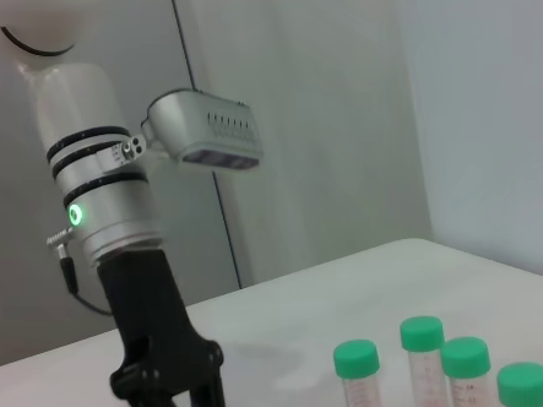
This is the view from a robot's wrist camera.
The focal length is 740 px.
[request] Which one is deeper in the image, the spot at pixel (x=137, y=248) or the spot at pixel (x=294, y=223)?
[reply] The spot at pixel (x=294, y=223).
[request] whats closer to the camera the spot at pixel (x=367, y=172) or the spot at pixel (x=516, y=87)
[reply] The spot at pixel (x=516, y=87).
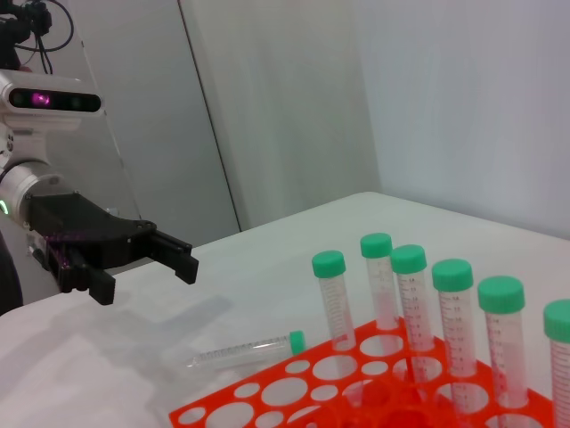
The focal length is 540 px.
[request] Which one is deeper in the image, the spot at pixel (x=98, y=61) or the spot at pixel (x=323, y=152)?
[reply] The spot at pixel (x=98, y=61).
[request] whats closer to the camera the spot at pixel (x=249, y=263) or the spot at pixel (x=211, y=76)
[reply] The spot at pixel (x=249, y=263).
